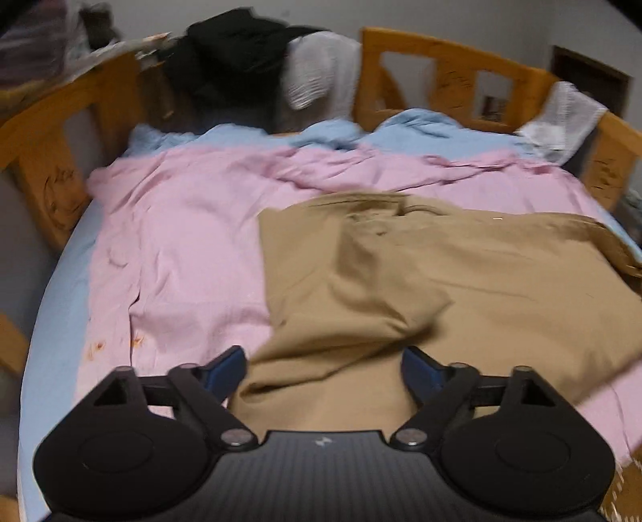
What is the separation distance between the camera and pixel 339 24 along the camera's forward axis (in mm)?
1576

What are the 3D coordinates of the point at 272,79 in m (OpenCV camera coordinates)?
(-0.161, -0.601, 0.742)

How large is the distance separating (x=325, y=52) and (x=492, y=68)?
0.55 m

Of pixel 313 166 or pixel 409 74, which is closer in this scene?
pixel 313 166

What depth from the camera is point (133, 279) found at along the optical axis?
272mm

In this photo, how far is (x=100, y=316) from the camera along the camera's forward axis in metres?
0.24

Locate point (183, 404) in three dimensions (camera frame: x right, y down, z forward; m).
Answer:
(-0.041, 0.036, 0.073)

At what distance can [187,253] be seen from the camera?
0.29 m

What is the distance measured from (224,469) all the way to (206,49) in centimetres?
95.5

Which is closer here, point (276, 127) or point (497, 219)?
point (497, 219)

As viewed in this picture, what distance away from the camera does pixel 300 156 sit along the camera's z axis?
44.9 centimetres

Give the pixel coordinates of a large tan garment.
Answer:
(462,281)

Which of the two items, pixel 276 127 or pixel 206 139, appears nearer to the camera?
pixel 206 139

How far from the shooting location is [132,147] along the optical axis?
0.46 metres

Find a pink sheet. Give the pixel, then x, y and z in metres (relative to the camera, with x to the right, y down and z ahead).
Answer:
(181, 241), at (-0.160, -0.042, 0.300)

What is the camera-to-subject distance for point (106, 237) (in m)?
0.32

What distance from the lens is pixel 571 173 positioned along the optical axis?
0.59m

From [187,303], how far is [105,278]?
144 mm

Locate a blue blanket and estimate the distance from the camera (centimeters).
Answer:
(421,133), 61.4 centimeters

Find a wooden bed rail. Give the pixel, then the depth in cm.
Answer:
(441, 68), 54.9 cm

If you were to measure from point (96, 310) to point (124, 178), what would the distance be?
0.26 metres
